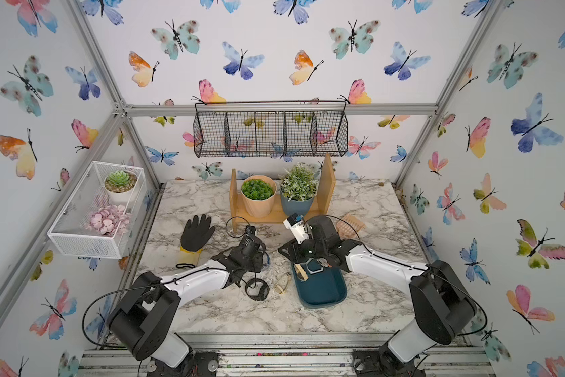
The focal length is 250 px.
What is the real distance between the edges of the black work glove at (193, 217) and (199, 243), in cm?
13.1
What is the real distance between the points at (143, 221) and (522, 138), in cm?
133.9
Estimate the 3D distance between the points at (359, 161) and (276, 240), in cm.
54.1
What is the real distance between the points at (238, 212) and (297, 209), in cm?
23.9
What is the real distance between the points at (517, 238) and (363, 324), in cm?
48.3
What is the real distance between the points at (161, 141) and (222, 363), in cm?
87.1
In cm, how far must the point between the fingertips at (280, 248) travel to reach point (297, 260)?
11.2
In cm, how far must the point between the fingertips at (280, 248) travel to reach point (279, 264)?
12.8
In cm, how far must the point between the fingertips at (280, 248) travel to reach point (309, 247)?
13.9
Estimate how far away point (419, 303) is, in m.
0.465
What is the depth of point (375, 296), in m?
0.888
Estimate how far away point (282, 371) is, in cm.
74.7
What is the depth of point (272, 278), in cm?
92.9
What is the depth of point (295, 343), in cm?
81.7
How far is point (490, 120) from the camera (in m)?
0.750
